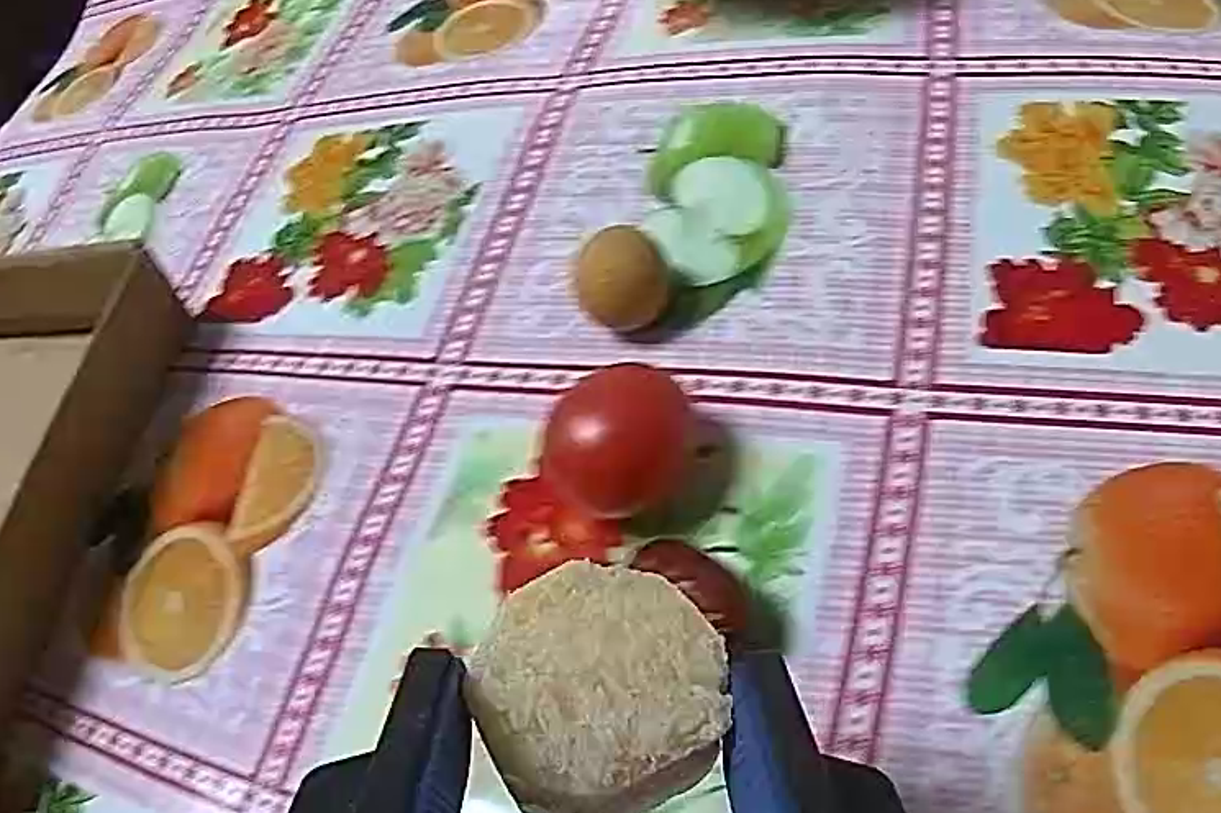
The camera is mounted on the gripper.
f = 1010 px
The real width of the tomato at <612, 435> is roughly 31 mm.
The tomato at <612, 435> appears at a camera distance of 209 mm.
